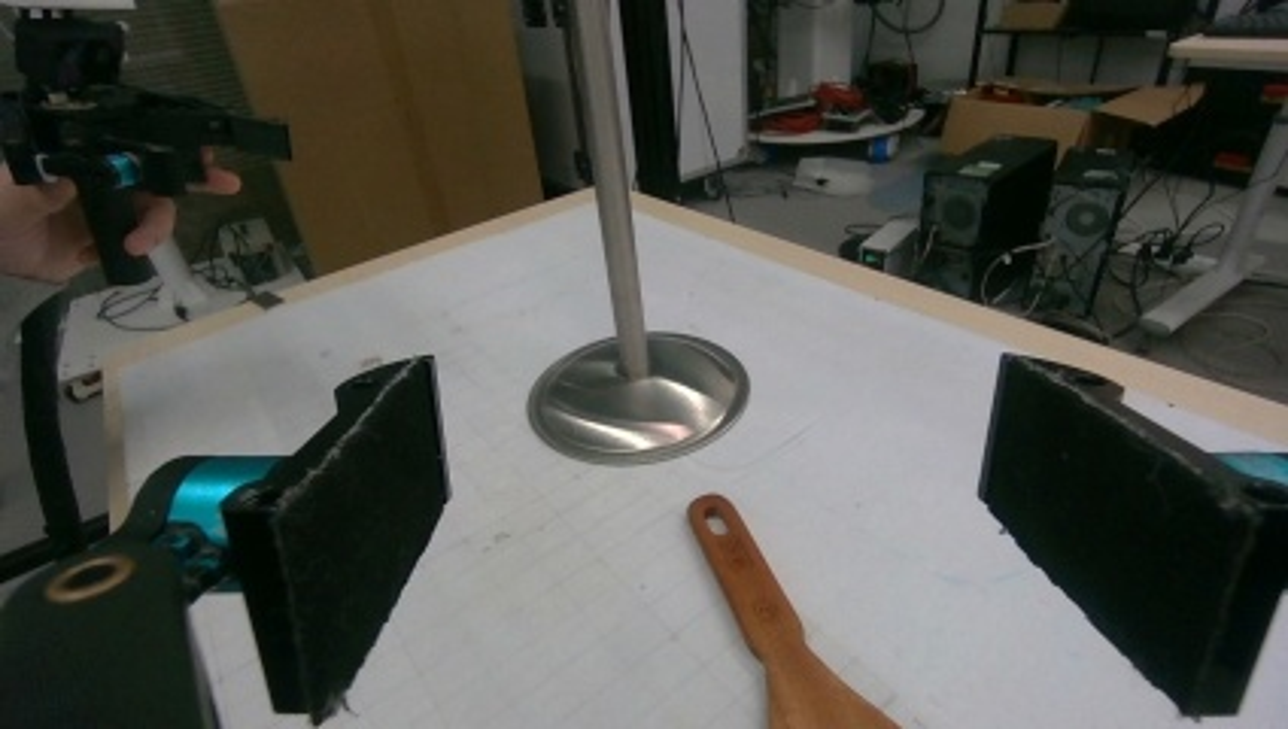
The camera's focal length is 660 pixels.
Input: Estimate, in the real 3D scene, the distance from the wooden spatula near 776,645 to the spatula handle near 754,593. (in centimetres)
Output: roughly 2.6 centimetres
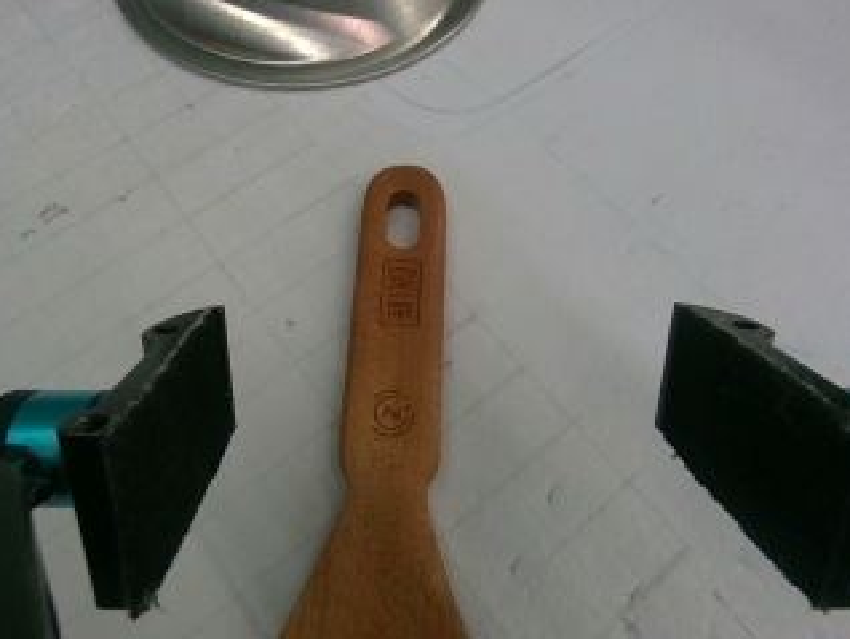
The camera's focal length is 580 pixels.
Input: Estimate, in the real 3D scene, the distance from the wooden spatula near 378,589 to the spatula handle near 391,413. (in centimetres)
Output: roughly 4.0 centimetres
